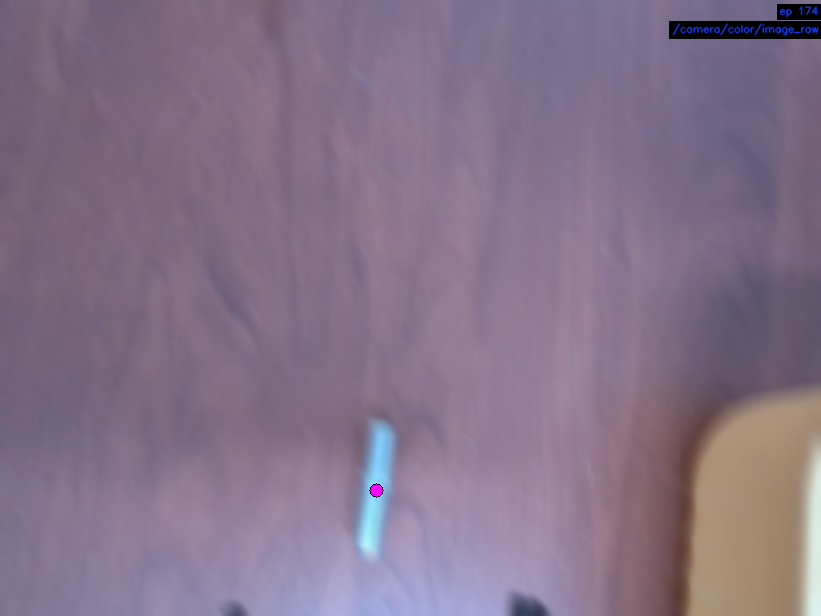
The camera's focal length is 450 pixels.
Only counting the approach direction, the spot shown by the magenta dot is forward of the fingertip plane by three inches.
